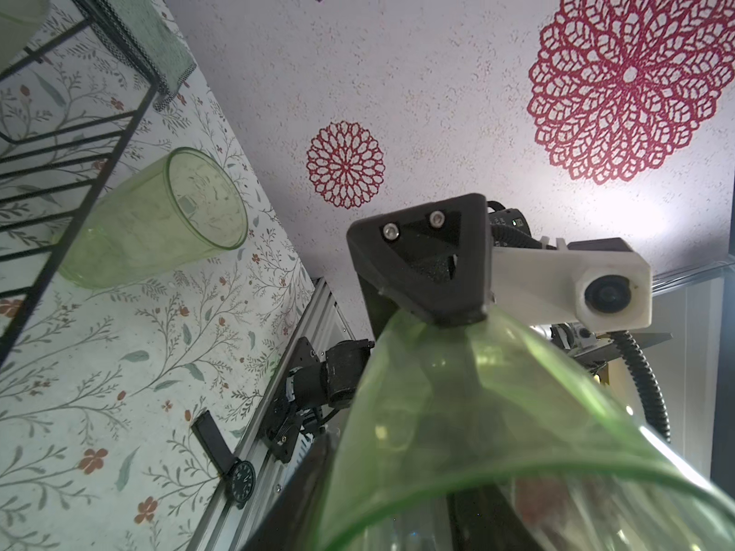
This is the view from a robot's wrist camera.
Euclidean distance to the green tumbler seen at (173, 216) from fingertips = 22.4 cm
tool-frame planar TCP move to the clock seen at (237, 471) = Left by 17.7 cm, down by 26.4 cm
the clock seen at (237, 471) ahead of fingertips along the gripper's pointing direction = 16.3 cm
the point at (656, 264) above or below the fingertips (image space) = Above
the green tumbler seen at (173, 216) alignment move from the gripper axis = Left by 15.7 cm, up by 2.1 cm
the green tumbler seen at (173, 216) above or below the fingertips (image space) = Above
